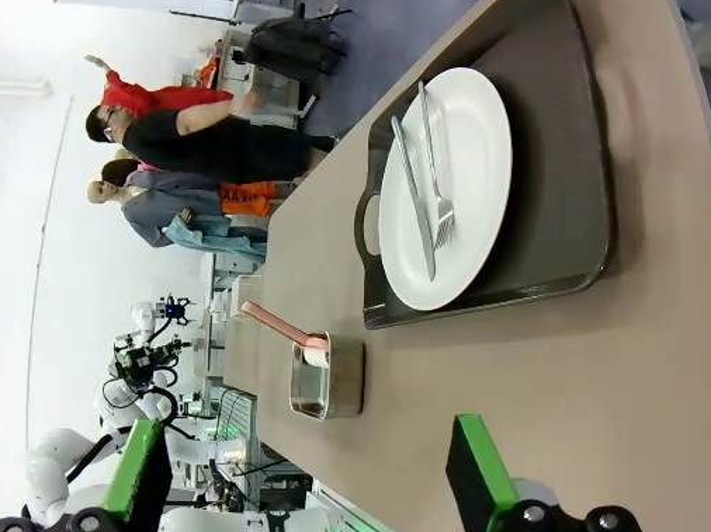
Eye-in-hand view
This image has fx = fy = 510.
Along the camera's viewing axis, point (85,178) is 432 cm out.
Along the camera's viewing axis, point (252,517) is 103 cm out.
Along the camera's viewing axis, point (388,59) is 300 cm out.
